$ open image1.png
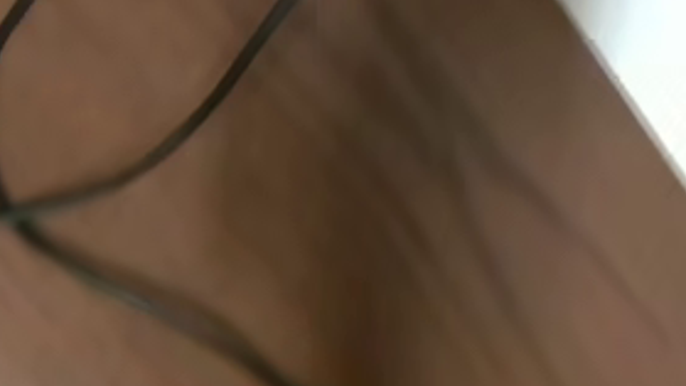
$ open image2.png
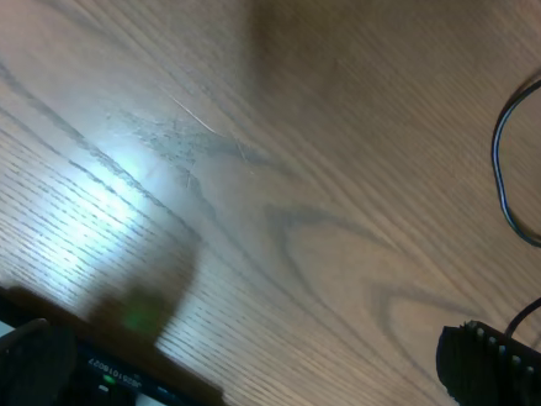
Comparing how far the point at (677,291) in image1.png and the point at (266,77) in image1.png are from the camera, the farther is the point at (677,291) in image1.png.
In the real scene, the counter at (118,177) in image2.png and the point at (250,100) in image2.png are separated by 11 centimeters, point to point.
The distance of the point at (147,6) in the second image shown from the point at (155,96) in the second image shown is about 6 centimeters.
